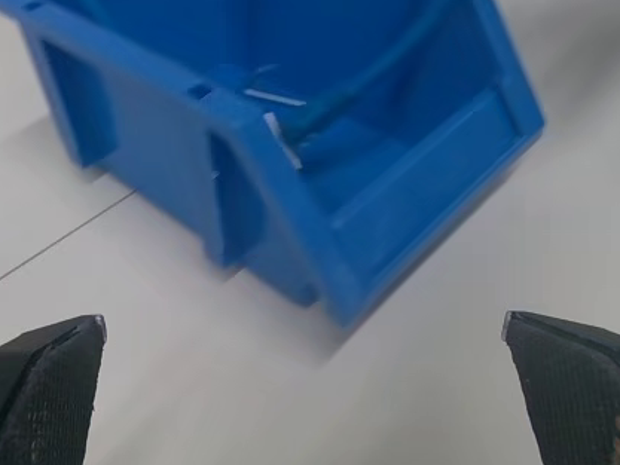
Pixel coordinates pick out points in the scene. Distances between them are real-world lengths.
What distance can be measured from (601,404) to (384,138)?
0.711 feet

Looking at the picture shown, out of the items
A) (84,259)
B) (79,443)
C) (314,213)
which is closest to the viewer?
(79,443)

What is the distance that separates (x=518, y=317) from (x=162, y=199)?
0.17 meters

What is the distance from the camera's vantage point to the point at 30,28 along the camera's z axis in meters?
0.21

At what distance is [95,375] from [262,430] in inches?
3.82

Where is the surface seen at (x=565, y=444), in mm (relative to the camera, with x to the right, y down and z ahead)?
(36, 30, 84)

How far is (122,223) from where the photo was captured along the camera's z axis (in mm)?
249

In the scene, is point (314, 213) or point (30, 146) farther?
point (30, 146)

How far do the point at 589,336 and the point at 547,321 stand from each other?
11mm

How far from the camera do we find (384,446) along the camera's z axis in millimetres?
175

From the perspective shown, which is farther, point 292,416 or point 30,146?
point 30,146

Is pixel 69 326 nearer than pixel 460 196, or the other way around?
pixel 69 326

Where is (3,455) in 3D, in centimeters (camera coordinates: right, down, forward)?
(-3.3, 2.4, 5.9)

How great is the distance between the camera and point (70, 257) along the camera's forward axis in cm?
23.6

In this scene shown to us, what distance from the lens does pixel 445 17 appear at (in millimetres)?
236

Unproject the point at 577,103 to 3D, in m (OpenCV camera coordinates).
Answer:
(0.132, -0.064, 0.308)

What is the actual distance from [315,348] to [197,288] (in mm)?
53

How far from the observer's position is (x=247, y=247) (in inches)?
8.38

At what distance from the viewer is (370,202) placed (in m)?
0.19

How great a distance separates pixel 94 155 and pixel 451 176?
15.1 cm

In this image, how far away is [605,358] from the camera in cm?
7.9

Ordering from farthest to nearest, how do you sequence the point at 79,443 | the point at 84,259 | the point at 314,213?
the point at 84,259
the point at 314,213
the point at 79,443

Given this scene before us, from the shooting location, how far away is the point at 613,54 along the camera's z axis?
1.129 feet
